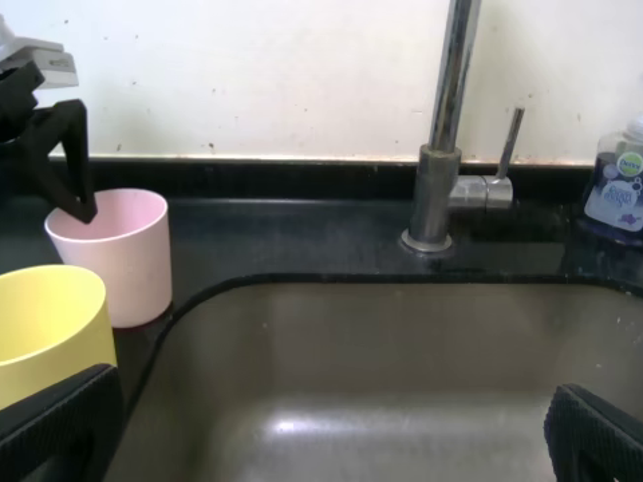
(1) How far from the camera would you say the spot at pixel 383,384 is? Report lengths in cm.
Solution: The camera is 45cm from the spot at pixel 383,384.
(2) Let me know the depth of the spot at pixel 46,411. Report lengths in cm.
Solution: About 7cm.
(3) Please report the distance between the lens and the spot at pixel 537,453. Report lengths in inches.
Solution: I'd estimate 17in.
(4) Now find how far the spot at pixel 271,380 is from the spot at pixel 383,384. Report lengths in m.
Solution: 0.12m
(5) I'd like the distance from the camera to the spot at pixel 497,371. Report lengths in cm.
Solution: I'd say 44cm.
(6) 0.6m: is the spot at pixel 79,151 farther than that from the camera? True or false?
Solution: False
